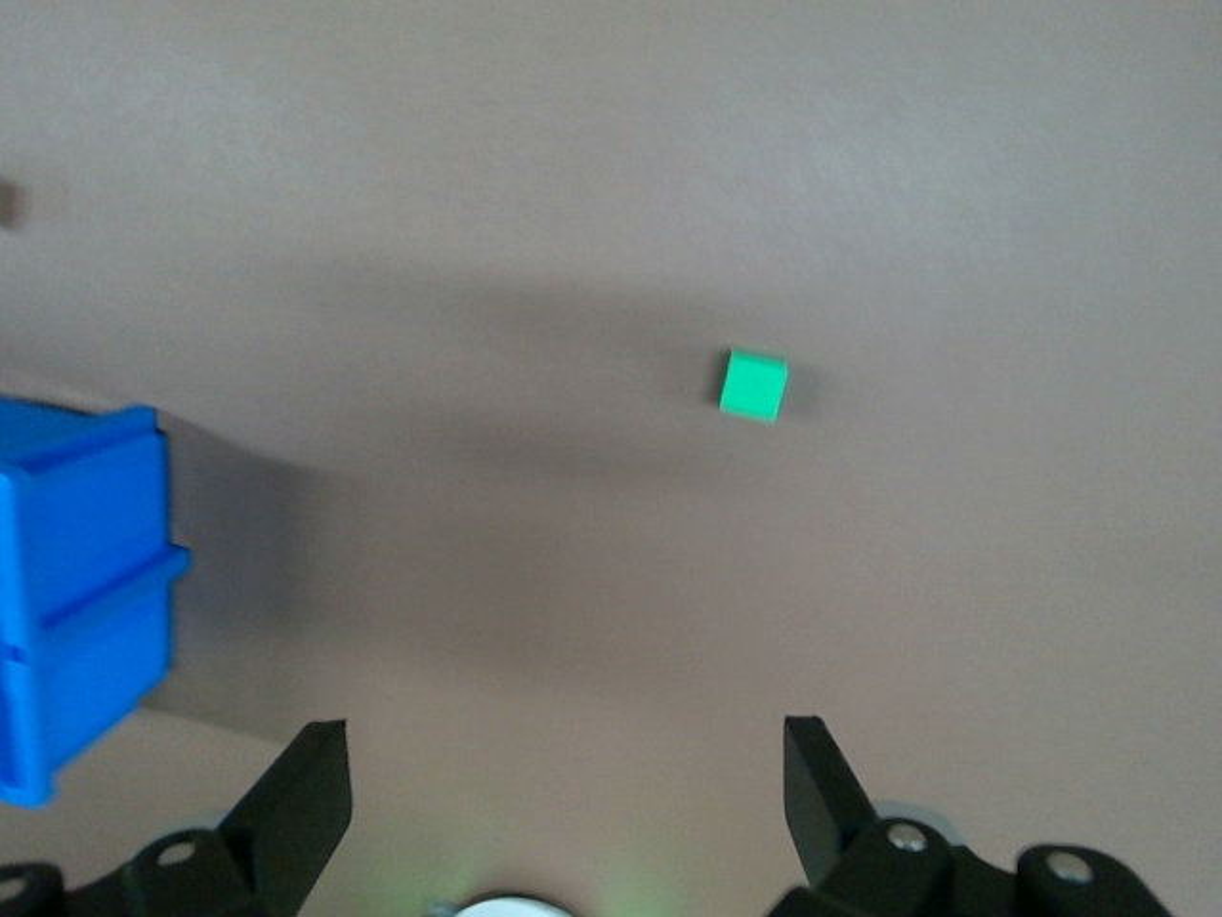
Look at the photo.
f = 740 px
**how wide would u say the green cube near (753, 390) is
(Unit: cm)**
3.7 centimeters

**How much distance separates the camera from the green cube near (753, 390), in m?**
0.458 meters

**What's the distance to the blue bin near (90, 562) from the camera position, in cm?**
51.1 centimeters

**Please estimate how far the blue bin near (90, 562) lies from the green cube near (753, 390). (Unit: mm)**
469 millimeters

